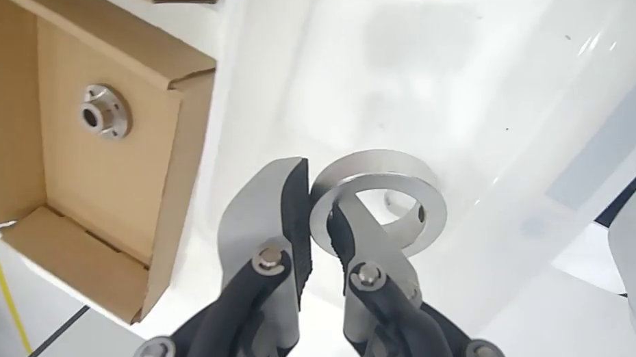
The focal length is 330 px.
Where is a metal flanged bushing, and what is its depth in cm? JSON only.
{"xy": [105, 115], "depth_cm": 30.3}
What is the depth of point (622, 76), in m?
0.187
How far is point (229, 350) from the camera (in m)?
0.070
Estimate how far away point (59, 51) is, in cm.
30.8
